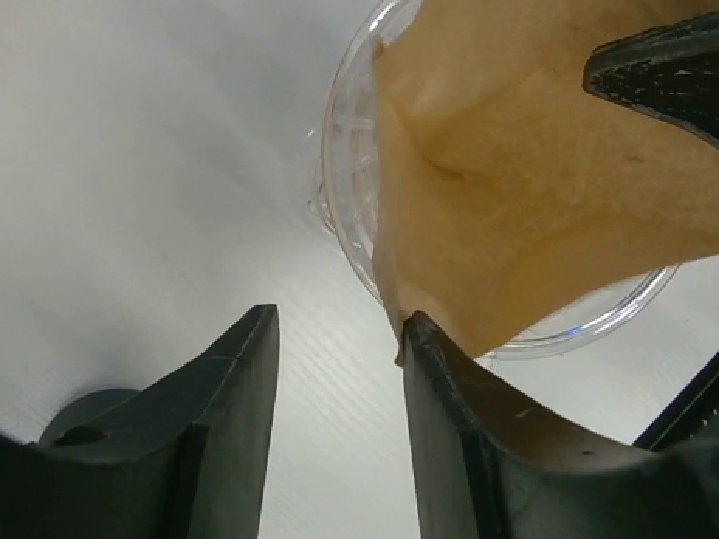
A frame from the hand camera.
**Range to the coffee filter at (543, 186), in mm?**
Roughly 167mm

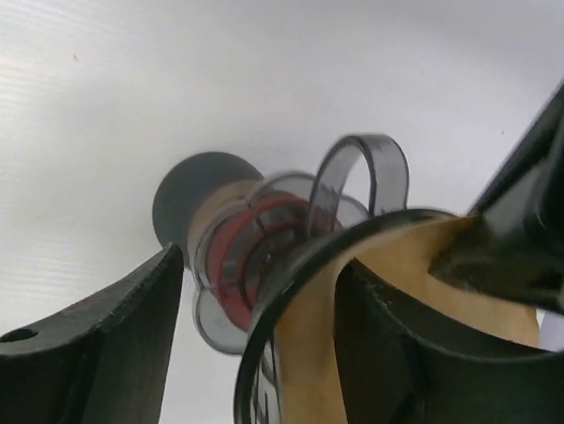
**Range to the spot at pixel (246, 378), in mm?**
Roughly 117mm

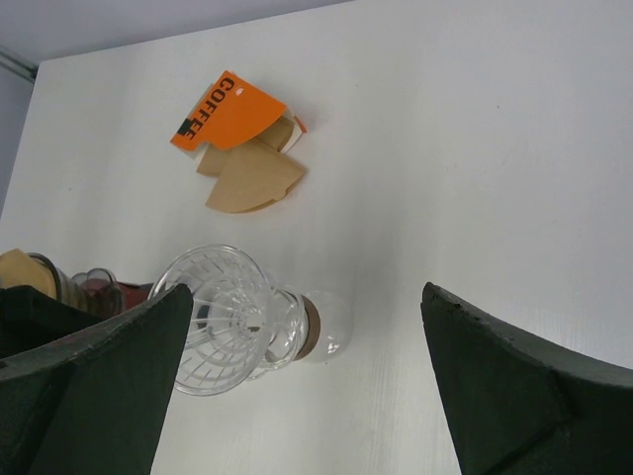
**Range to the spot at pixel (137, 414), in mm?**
Roughly 103mm

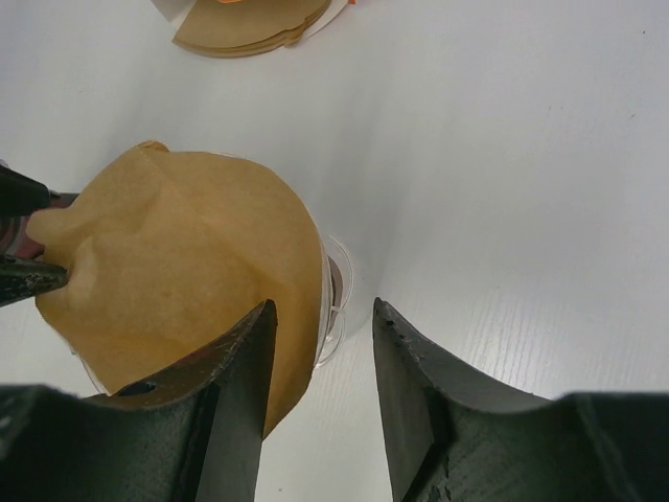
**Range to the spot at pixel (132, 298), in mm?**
Roughly 159mm

